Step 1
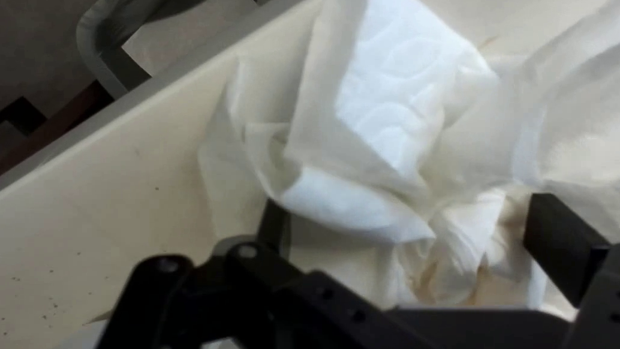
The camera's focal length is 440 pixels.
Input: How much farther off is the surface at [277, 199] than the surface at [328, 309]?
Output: 6.1 centimeters.
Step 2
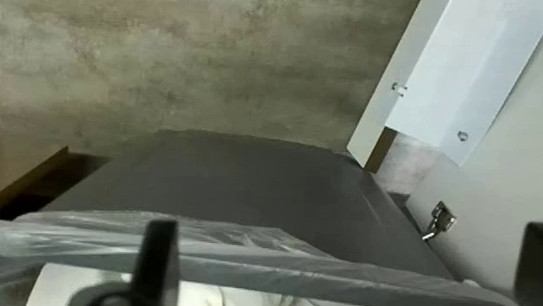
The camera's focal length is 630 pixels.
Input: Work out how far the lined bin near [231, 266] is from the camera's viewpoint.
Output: 34.7 centimeters.
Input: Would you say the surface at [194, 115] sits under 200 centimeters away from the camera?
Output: Yes.
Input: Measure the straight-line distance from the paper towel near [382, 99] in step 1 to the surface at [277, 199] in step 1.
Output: 4.8 centimeters.
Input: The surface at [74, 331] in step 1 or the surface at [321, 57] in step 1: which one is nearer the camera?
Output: The surface at [321, 57] in step 1.
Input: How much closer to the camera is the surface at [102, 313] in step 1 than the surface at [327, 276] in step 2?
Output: 11.0 centimeters.
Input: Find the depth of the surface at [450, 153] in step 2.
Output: 74.9 centimeters.
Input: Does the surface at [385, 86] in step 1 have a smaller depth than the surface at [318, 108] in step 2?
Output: Yes.
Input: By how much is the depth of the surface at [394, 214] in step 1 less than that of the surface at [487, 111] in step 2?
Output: 57.1 centimeters.
